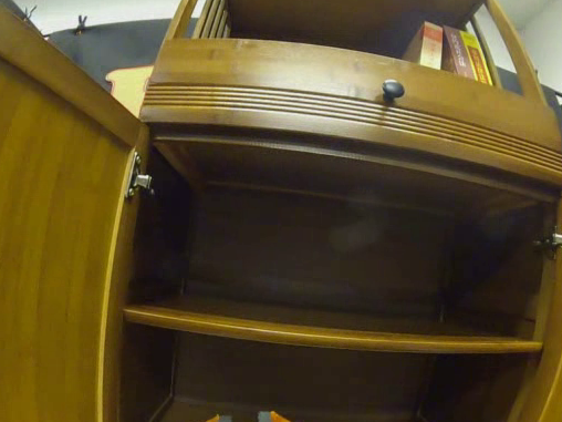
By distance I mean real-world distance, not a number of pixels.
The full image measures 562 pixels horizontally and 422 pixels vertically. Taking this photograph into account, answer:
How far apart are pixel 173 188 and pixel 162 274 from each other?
0.147 metres

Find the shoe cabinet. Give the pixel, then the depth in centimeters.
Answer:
(347, 142), 37.4 centimeters

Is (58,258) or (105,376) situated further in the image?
(105,376)

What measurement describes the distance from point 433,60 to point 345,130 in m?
0.381

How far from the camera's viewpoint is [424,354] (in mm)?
671

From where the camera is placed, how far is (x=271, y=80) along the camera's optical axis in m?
0.388

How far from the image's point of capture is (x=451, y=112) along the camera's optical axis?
0.388m

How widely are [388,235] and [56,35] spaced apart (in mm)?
1345

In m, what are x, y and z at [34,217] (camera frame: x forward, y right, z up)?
(0.202, -0.168, 0.000)

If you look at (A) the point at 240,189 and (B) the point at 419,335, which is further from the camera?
(A) the point at 240,189

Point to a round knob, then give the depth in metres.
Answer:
(392, 90), 0.375 metres

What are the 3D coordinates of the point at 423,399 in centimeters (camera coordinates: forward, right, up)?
(62.8, 32.9, -44.8)

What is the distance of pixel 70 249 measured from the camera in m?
0.249

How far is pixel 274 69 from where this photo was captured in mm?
394

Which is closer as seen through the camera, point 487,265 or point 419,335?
point 419,335

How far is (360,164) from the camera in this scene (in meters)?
0.404

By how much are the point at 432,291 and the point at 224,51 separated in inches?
24.82

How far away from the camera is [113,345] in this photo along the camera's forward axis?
0.317 m

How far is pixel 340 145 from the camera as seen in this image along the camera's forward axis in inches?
14.73
